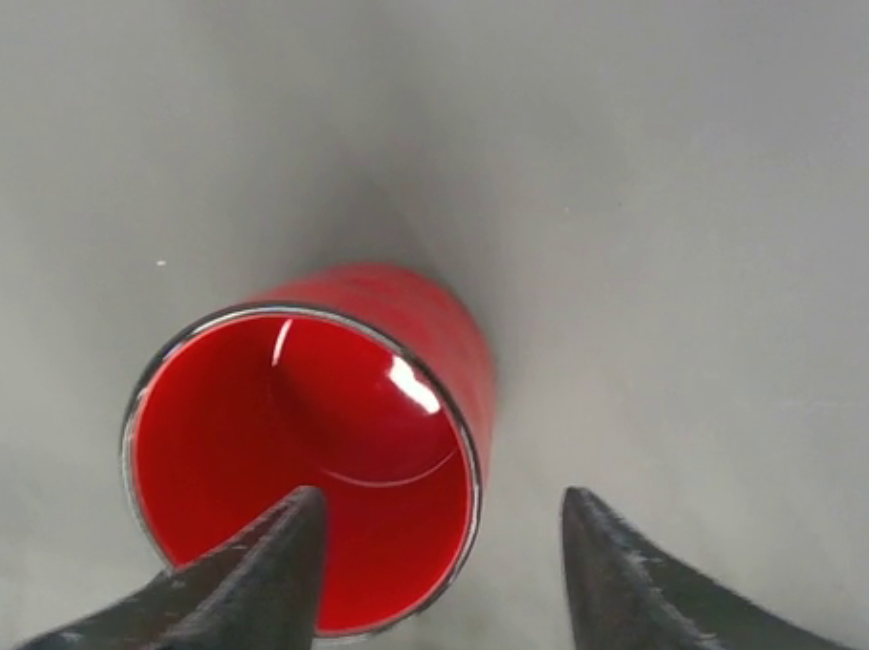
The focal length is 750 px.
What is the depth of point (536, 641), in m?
0.28
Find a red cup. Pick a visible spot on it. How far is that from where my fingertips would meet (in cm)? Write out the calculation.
Where the fingertips would meet: pixel (442, 503), depth ≈ 14.9 cm
Red cup: pixel (343, 385), depth ≈ 25.8 cm
Forward = object depth − fingertip depth = 25.8 − 14.9 = 10.9 cm
Right of the fingertips ≈ -3.7 cm
Down from the fingertips ≈ -2.6 cm
Distance = √(forward² + right² + down²) = √(10.9² + (-3.7)² + (-2.6)²) = 11.8 cm
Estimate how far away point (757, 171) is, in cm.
22.2
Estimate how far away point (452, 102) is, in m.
0.23
